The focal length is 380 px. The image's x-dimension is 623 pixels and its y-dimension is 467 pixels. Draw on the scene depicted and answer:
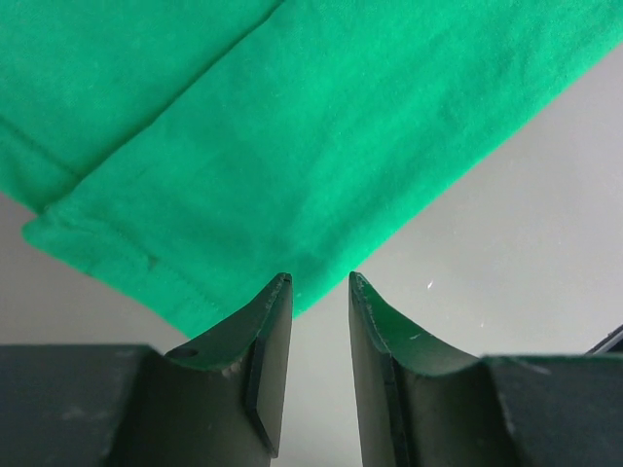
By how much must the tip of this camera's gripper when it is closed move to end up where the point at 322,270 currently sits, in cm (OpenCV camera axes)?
(0.2, -0.2, 2.4)

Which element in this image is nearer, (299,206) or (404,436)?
(404,436)

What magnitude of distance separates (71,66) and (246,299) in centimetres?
10.9

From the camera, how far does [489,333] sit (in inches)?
9.05

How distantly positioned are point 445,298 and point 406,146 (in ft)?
0.307

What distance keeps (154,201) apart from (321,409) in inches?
6.03

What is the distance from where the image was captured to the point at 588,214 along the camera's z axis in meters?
0.209

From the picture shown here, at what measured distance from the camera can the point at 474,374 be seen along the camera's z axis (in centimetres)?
3.4

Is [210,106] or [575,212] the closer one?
[210,106]

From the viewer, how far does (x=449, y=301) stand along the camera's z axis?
0.211 meters

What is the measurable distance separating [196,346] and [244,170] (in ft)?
0.291

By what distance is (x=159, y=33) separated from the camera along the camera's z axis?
0.418 feet

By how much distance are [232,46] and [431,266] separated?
0.139 meters

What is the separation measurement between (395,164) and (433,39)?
51 millimetres

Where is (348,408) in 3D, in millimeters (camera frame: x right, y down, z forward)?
(20, 105, 228)

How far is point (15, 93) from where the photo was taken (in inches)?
4.89

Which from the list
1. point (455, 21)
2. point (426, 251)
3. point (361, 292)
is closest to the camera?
point (361, 292)

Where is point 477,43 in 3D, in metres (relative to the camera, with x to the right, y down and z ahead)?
(0.065, -0.077, 0.152)

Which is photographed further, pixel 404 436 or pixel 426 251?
pixel 426 251

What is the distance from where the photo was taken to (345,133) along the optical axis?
15.5 cm

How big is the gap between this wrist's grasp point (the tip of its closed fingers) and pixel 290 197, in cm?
3.8

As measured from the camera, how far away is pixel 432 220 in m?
0.187

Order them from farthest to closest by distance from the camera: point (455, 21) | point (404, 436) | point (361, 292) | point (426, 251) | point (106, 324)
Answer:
1. point (426, 251)
2. point (106, 324)
3. point (455, 21)
4. point (361, 292)
5. point (404, 436)

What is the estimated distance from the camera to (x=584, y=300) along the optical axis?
23.8 centimetres

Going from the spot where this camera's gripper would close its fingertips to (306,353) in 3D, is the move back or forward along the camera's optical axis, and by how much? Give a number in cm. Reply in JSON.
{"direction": "forward", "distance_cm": 5.3}

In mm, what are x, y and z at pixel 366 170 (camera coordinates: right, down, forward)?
(21, -27, 162)

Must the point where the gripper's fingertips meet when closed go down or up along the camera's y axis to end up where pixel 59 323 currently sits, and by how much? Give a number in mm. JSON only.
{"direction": "down", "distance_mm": 20}
